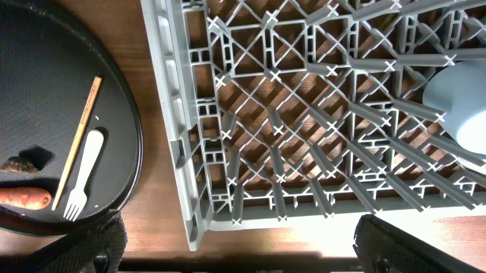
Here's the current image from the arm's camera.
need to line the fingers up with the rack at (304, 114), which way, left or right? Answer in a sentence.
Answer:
Relative to my fingers, the rack at (304, 114) is on my right.
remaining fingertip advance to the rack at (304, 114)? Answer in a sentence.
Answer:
The remaining forward travel before the fingers are even with the rack at (304, 114) is 242 mm.
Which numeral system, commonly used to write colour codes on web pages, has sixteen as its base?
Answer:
The hexadecimal system
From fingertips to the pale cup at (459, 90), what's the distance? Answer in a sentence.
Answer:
The pale cup at (459, 90) is located 284 mm from the end effector's fingertips.
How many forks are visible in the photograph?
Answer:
One fork
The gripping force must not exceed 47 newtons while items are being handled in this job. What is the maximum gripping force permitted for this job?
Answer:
The maximum permitted gripping force is 47 newtons.
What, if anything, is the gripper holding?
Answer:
The gripper is not holding anything.
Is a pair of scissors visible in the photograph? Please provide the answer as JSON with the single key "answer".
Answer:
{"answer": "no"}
